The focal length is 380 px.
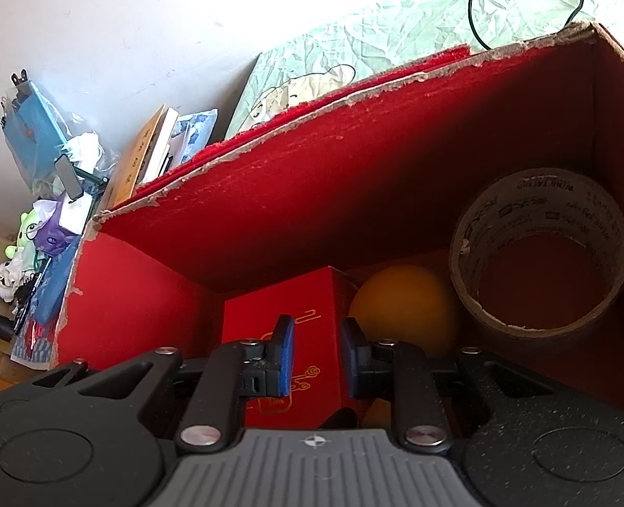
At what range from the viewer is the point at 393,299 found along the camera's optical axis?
173 mm

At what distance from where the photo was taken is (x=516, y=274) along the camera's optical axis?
0.20 m

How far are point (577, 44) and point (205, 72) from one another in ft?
1.95

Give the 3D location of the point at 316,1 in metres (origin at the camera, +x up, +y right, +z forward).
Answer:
(0.343, 0.006, 0.443)

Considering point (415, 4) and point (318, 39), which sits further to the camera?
point (318, 39)

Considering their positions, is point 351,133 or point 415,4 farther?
point 415,4

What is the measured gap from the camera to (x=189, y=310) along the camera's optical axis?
0.955ft

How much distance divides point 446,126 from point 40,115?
0.80 metres

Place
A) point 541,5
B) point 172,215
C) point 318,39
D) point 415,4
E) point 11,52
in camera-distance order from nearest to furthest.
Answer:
point 172,215, point 541,5, point 415,4, point 318,39, point 11,52

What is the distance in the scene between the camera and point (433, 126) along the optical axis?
0.15m

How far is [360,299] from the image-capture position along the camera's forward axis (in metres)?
0.18

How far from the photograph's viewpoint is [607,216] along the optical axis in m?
0.14

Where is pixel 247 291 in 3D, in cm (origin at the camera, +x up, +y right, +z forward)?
(-3.1, -5.2, 30.5)

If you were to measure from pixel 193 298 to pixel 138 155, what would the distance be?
0.986ft

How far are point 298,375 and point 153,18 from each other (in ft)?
1.86

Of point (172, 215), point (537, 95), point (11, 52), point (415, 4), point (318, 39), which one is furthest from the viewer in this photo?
point (11, 52)

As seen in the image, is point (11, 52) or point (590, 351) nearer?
point (590, 351)

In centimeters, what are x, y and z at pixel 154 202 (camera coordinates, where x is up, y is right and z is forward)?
(2.8, -8.8, 20.2)

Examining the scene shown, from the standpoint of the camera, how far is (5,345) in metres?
0.71

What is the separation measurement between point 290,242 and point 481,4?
1.106 feet

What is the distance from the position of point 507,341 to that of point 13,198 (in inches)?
53.49

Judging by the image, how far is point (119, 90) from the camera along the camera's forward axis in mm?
610

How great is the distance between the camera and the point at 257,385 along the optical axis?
100 millimetres
